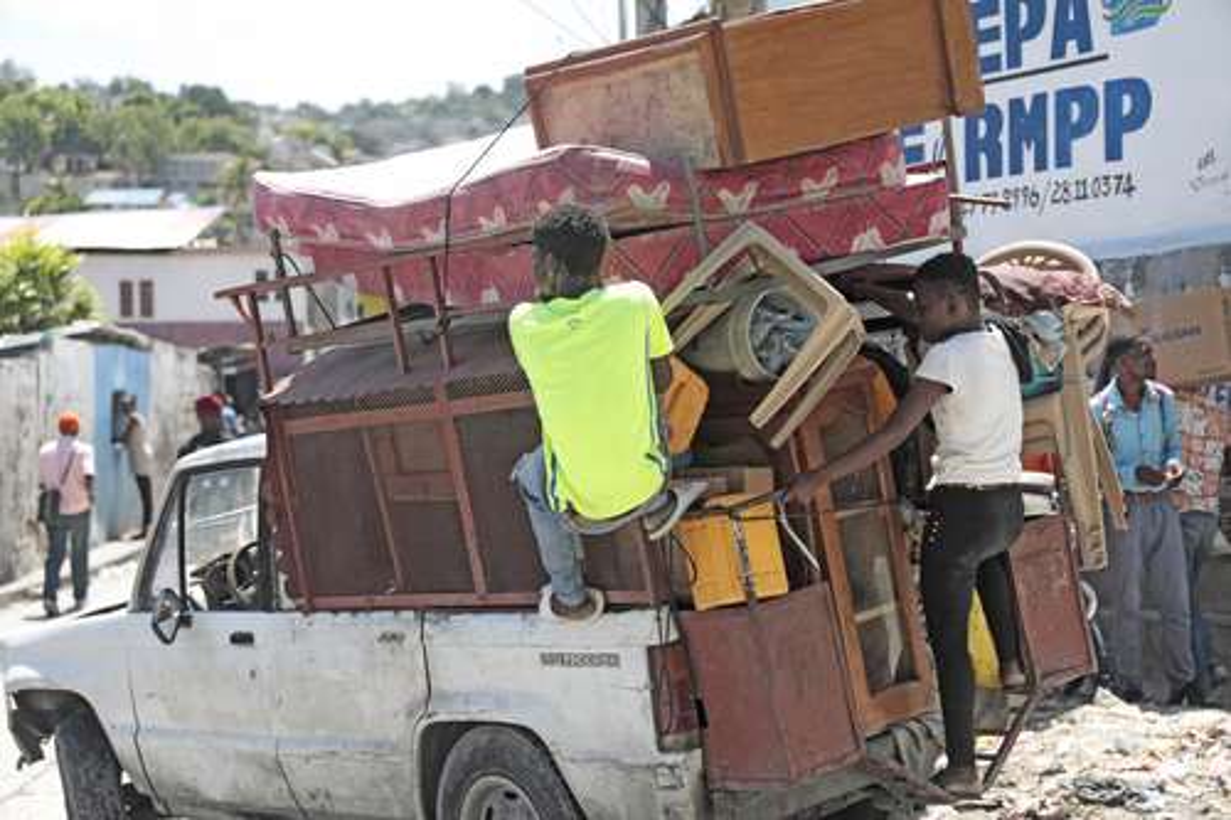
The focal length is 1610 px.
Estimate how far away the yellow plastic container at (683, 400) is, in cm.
473.4
